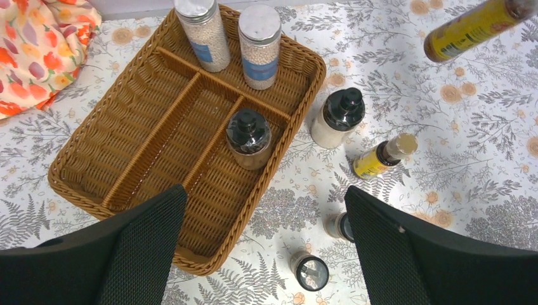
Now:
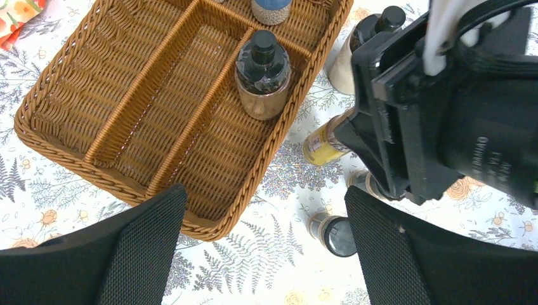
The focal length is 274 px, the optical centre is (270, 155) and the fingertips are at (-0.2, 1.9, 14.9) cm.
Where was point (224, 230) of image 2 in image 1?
[215, 265]
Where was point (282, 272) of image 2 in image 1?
[266, 303]
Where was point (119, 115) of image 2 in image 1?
[132, 168]
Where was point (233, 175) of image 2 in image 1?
[225, 217]
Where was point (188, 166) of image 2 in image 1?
[187, 209]
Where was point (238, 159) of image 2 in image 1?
[230, 203]
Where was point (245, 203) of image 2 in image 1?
[234, 240]
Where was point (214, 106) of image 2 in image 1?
[211, 157]
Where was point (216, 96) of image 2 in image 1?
[212, 151]
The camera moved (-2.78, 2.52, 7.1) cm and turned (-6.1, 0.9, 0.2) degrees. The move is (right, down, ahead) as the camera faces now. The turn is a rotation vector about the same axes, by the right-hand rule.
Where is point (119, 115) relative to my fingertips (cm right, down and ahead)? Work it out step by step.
Match in image 1: (132, 168)
Lens distortion: small
Corrected for the turn = (132, 168) rotated by (6.1, -0.9, -0.2) degrees = (126, 139)
Disparity in y = 139 − 115 = 24 px
Pixels from centre = 139 − 155 = -16 px
Depth = (focal length × move down − pixels from centre × move ahead) / disparity = (274 × 2.52 − (-16) × 7.1) / 24 = (690.48 − (-113.6)) / 24 = 804.08 / 24 = 33.5 cm
Right of the camera = (x − centre x) × depth / focal length = (119 − 270) × 33.5 / 274 = -18.5 cm
Down from the camera = (y − centre y) × depth / focal length = (115 − 155) × 33.5 / 274 = -4.9 cm
From the fingertips = (right, down, depth) − fingertips = (-18.5, -4.9, 33.5) − (-0.2, 1.9, 14.9) = (-18.3, -6.8, 18.6) cm
Between the fingers? no
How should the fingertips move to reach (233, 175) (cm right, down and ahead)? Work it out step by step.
Match in image 1: (225, 217)
Lens distortion: small
Corrected for the turn = (225, 217) rotated by (6.1, -0.9, -0.2) degrees = (222, 187)
Disparity in y = 187 − 175 = 12 px
Pixels from centre = 187 − 155 = 32 px
Depth = (focal length × move down − pixels from centre × move ahead) / disparity = (274 × 2.52 − 32 × 7.1) / 12 = (690.48 − 227.2) / 12 = 463.28 / 12 = 38.6 cm
Right of the camera = (x − centre x) × depth / focal length = (233 − 270) × 38.6 / 274 = -5.2 cm
Down from the camera = (y − centre y) × depth / focal length = (175 − 155) × 38.6 / 274 = 2.8 cm
From the fingertips = (right, down, depth) − fingertips = (-5.2, 2.8, 38.6) − (-0.2, 1.9, 14.9) = (-5.0, 0.9, 23.7) cm
Between the fingers? no
